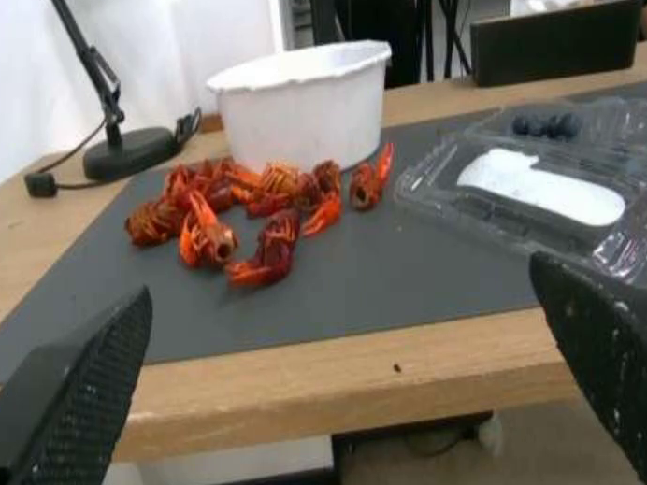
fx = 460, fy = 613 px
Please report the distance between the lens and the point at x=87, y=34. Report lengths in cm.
~79.4 centimeters
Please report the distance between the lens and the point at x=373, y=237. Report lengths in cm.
~39.0 centimeters
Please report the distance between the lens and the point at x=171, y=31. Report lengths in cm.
~80.2 centimeters
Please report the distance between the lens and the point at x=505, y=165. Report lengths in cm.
~38.9 centimeters
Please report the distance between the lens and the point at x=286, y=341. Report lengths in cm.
~29.4 centimeters
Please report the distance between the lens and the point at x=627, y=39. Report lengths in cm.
~70.7 centimeters
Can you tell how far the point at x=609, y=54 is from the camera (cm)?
~71.6 centimeters
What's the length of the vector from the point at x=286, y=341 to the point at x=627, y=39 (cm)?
~69.2 centimeters
